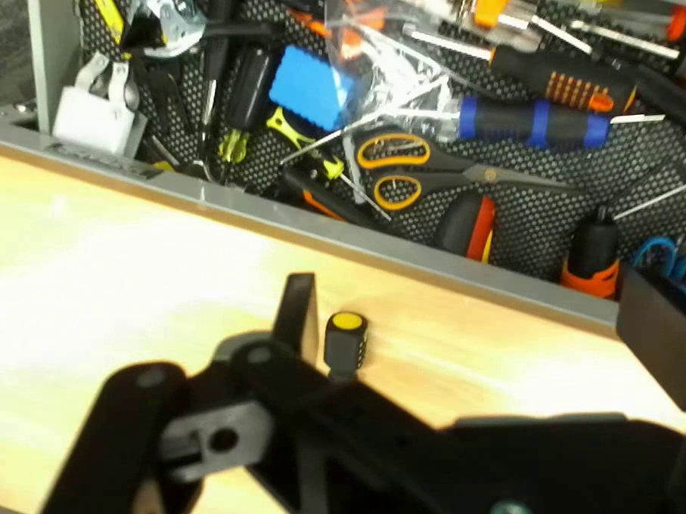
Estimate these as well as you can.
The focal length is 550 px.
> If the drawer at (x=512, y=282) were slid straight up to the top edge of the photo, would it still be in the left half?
No.
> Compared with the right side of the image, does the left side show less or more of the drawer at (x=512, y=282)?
Less.
